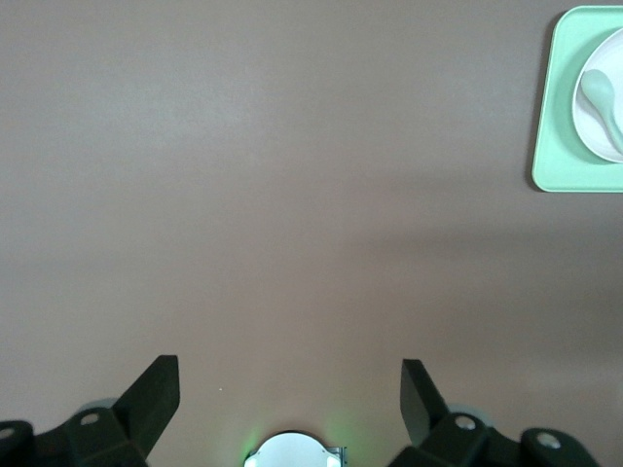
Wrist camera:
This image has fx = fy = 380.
Query: How far away does the plate near (590,128) sit from the point where this was shot? Report lengths in cm. Round it. Reply in plain English.
Result: 58 cm.
Query: How far away does the point at (154,230) sit from the point where this was shot? Report lengths in cm. Round it. Reply in plain English.
Result: Estimated at 63 cm.
Query: Estimate depth: the point at (362,114). Report lengths in cm. Round it. Reply in plain English.
Result: The camera is 58 cm from the point at (362,114).
Query: Work out how far the point at (503,137) is from the camera's viewpoint. Report lengths in cm. Round it. Reply in plain English.
Result: I'd say 59 cm.
